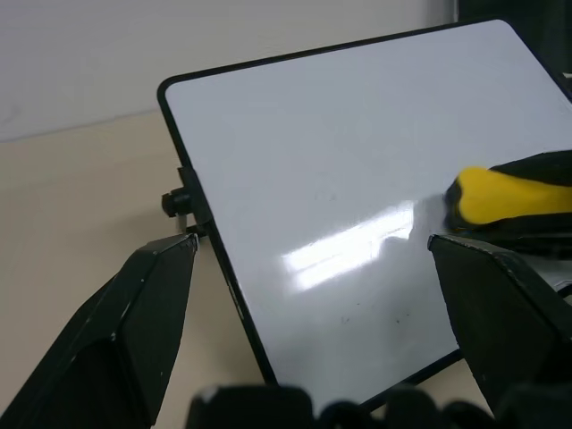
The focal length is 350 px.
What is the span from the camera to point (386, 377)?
0.496 feet

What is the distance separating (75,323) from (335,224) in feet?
0.420

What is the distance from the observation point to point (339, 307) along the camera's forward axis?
0.158m

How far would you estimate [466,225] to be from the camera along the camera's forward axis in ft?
0.568

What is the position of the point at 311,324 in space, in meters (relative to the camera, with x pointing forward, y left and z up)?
(0.154, -0.012, -0.047)

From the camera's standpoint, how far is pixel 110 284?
6.8cm

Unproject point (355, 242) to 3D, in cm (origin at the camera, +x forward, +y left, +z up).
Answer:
(17.1, -3.4, -1.2)

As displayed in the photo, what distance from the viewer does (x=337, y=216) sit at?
17.4 cm

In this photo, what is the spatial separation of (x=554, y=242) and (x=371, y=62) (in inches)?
5.56

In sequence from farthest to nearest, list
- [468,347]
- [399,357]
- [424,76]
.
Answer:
[424,76], [399,357], [468,347]

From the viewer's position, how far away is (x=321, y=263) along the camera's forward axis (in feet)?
0.539

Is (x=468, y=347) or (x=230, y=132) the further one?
(x=230, y=132)

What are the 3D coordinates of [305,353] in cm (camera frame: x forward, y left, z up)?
(15.0, -0.9, -5.8)

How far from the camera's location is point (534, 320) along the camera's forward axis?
0.062m

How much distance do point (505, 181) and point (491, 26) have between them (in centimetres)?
14.4

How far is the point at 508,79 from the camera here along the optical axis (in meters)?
0.232

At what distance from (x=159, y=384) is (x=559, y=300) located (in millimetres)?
80

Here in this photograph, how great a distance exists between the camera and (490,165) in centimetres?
20.3

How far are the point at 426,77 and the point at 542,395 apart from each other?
0.688ft

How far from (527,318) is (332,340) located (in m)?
0.099

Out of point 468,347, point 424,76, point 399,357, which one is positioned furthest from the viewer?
point 424,76

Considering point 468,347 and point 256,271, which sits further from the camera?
point 256,271

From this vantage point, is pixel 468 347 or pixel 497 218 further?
pixel 497 218
